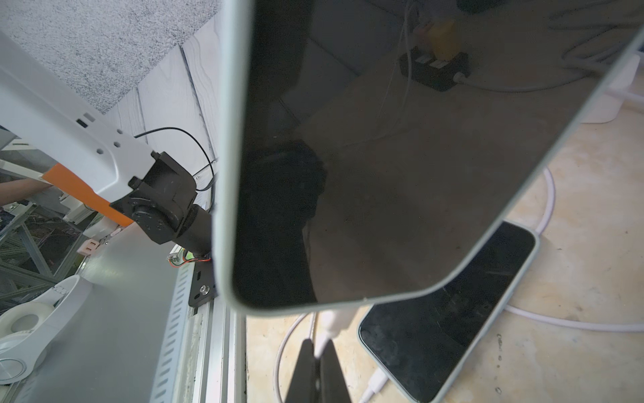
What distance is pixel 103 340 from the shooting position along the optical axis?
0.379 meters

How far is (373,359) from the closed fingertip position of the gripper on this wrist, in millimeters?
110

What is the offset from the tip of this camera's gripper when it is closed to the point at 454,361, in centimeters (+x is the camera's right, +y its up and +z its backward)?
(8.9, -4.5, -6.2)

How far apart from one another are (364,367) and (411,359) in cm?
3.9

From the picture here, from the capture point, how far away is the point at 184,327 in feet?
1.007

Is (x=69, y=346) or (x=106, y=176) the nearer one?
(x=106, y=176)

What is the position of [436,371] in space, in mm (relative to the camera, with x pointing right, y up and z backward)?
(83, -103, -158)

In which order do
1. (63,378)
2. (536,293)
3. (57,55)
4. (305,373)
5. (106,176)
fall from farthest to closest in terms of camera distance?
(57,55) > (63,378) > (106,176) > (536,293) > (305,373)

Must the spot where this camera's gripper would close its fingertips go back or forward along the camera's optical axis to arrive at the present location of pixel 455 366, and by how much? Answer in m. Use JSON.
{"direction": "forward", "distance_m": 0.061}

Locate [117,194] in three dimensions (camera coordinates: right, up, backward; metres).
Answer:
(-0.228, 0.019, -0.255)

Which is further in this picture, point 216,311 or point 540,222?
point 216,311

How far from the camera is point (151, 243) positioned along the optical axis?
0.490m

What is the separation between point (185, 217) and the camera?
0.314 metres

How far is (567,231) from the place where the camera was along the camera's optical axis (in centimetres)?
17.1

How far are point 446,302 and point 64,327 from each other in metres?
0.656

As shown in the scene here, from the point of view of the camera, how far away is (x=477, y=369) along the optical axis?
153mm

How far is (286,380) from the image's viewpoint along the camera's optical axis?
0.679ft

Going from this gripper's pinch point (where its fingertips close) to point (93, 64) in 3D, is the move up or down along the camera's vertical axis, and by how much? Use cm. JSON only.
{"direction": "up", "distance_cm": 32.1}

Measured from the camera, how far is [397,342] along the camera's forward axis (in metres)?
0.178

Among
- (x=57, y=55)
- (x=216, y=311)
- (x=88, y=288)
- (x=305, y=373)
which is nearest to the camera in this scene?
(x=305, y=373)

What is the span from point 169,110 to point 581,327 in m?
0.684

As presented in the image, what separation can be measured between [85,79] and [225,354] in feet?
1.871

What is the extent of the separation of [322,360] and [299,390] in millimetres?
16

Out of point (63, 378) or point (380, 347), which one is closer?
point (380, 347)

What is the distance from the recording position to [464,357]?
15.6 cm

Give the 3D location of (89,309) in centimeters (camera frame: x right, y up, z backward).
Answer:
(-47.1, -18.5, -46.2)
